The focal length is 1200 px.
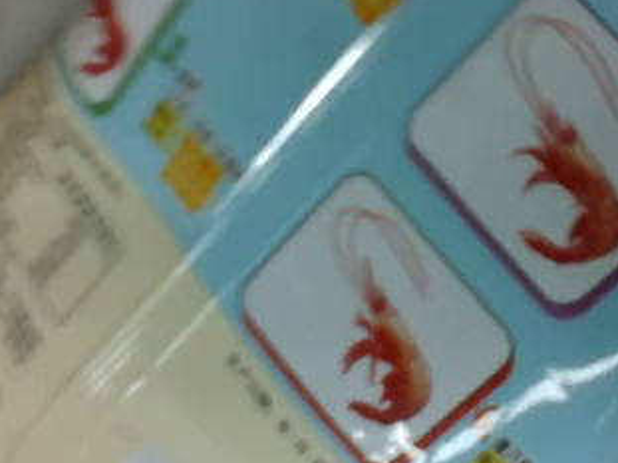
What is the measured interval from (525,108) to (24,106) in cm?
9.1

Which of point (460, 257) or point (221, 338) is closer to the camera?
point (460, 257)

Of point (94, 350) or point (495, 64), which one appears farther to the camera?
point (94, 350)

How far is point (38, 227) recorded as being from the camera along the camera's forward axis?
0.676 feet

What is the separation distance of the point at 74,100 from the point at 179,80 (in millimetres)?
23

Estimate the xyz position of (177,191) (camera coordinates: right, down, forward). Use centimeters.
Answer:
(-2.0, -0.6, 18.5)

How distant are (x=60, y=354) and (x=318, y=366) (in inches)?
2.04

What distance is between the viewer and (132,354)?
195 millimetres

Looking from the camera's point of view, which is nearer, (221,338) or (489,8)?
(489,8)

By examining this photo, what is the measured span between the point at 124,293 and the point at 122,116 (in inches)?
1.11

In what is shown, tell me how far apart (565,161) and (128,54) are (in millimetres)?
71

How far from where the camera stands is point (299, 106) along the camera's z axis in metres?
0.17

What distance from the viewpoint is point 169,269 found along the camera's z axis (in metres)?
0.19

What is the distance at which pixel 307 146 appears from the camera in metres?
0.17

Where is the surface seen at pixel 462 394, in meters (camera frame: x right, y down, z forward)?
(0.021, 0.023, 0.167)

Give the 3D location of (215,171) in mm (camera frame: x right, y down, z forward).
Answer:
(-14, -9, 180)

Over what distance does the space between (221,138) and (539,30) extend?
0.164 ft

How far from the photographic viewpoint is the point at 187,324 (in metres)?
0.19

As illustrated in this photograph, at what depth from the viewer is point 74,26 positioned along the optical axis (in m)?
0.20

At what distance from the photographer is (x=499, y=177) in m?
0.16

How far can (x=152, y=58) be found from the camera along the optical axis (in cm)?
18.4
